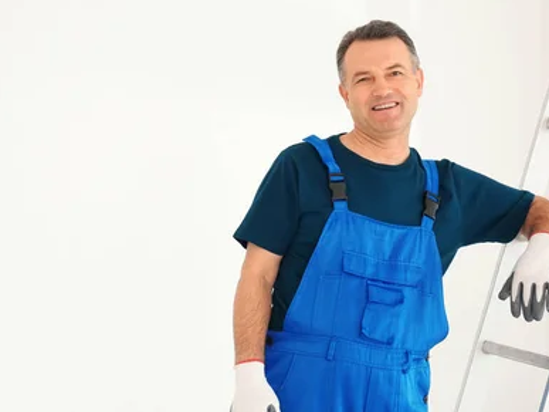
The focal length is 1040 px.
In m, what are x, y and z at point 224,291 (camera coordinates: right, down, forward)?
(-0.17, 0.29, 3.52)

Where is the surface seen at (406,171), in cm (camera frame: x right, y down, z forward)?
(31, -8, 243)

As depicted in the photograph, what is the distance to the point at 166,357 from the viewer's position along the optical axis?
10.9 ft

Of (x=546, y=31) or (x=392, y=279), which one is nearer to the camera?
(x=392, y=279)

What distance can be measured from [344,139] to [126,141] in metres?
0.98

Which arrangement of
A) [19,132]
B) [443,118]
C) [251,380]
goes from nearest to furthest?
[251,380], [19,132], [443,118]

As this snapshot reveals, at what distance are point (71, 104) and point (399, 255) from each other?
1.24m

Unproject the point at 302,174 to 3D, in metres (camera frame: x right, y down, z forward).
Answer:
(0.06, -0.07, 2.33)

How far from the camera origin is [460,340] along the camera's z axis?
4487mm

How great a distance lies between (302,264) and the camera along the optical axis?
2327mm

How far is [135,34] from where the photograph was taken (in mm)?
3261

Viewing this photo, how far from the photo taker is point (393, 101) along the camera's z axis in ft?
7.86

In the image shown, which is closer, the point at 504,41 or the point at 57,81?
the point at 57,81

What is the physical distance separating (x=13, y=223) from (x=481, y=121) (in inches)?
93.5

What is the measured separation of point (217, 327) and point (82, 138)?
81 centimetres

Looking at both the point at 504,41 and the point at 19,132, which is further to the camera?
the point at 504,41

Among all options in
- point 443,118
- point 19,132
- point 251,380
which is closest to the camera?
point 251,380

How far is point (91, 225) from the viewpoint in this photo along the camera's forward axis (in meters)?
3.14

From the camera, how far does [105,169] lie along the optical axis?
3174 mm

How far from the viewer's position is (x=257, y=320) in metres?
2.26

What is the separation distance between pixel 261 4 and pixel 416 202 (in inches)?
56.6

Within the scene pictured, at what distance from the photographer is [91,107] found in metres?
3.15

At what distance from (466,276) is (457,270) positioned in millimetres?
74
